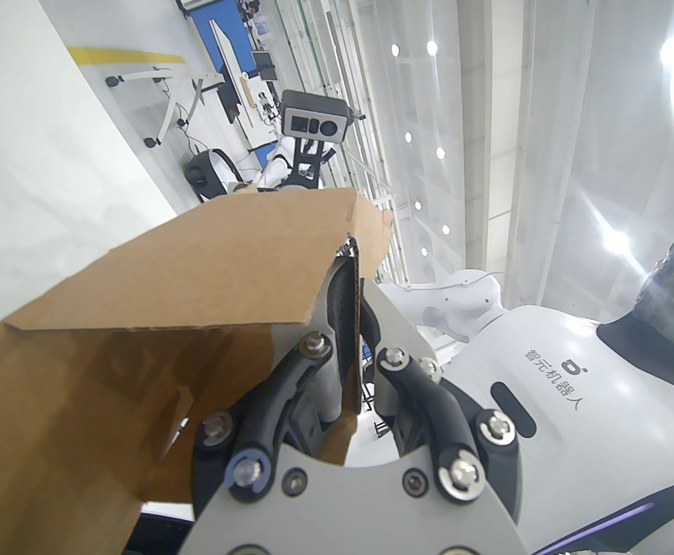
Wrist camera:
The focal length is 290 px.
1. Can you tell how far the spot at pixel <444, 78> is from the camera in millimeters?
approximately 4512 millimeters
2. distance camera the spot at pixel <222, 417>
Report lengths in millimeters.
approximately 76 millimeters
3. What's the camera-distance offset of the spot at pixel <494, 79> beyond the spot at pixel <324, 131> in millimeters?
approximately 3475 millimeters
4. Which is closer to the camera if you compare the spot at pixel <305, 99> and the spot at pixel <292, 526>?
the spot at pixel <292, 526>
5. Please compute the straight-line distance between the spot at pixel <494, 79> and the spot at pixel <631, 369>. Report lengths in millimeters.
approximately 4880 millimeters
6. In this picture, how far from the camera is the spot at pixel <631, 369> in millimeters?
approximately 285 millimeters
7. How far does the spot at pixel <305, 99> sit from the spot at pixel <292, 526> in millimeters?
approximately 316 millimeters
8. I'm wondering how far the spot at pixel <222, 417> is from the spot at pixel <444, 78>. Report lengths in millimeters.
approximately 5808 millimeters
